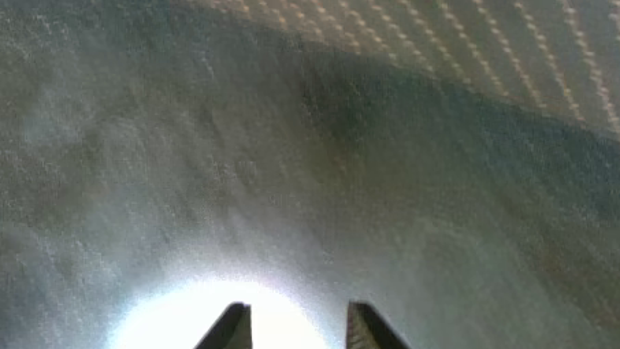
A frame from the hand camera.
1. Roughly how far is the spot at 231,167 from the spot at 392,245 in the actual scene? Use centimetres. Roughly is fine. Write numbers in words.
Twelve centimetres
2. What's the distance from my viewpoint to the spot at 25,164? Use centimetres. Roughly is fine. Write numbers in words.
Thirty centimetres
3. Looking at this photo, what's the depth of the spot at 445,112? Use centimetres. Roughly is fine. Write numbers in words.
Thirty centimetres
